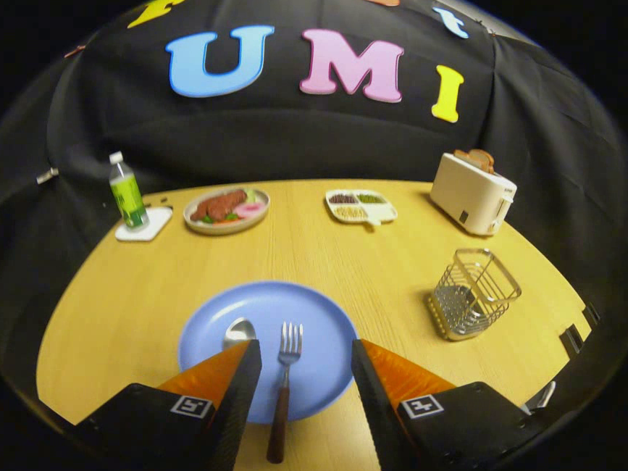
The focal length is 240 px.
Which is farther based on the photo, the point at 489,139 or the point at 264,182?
the point at 489,139

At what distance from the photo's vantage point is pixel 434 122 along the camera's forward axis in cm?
72.6

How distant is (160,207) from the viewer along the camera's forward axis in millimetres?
545

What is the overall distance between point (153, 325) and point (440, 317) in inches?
15.58

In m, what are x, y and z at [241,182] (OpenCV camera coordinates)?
(-0.230, -0.196, 0.721)

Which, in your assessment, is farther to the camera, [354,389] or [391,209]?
[391,209]

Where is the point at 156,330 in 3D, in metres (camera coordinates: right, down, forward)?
(-0.212, 0.141, 0.242)

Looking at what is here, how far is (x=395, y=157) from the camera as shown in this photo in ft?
2.57

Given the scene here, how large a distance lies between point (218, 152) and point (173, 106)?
9.25 inches

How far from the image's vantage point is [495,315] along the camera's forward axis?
0.21m

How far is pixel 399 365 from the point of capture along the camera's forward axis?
10.0 cm

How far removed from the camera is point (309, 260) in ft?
1.26

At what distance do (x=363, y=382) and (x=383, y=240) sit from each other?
0.37 metres

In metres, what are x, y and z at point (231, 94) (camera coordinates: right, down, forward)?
(-0.231, -0.469, 0.536)

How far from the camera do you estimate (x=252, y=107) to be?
0.58m

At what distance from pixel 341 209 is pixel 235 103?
470mm

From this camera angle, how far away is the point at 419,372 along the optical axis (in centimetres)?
9.0

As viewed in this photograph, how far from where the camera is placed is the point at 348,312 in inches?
11.51

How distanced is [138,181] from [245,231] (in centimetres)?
53.0

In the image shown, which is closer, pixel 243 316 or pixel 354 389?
pixel 354 389

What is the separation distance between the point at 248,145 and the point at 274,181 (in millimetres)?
160

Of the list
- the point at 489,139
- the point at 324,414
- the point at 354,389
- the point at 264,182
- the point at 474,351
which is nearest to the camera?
the point at 324,414

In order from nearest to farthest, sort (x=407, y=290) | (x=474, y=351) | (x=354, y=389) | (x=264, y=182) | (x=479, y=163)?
(x=354, y=389) → (x=474, y=351) → (x=407, y=290) → (x=479, y=163) → (x=264, y=182)
